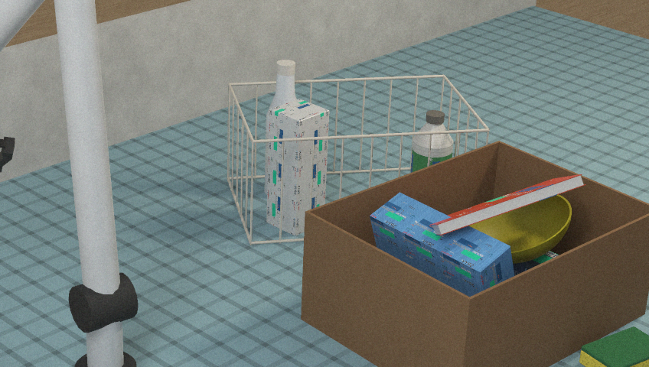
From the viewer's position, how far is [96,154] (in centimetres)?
155.9

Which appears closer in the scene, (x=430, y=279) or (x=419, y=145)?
(x=430, y=279)

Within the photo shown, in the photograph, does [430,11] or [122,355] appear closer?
[122,355]

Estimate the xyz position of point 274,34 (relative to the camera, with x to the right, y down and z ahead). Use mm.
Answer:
(-98, -292, 2605)

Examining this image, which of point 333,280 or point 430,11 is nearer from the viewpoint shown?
point 333,280

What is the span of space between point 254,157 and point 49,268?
448 millimetres

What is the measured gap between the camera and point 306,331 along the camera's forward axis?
184.1cm

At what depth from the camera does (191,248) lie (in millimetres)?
2045

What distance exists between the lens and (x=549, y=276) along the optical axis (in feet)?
5.594

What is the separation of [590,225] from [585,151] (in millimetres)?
526

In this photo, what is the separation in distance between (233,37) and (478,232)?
910mm

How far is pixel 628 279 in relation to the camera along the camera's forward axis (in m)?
1.852

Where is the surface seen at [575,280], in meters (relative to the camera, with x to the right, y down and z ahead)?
(0.331, 0.129, 1.753)

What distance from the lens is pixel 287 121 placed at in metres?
2.031

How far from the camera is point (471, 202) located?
6.711 feet

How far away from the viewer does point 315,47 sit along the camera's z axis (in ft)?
8.884

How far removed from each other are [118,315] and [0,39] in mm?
363
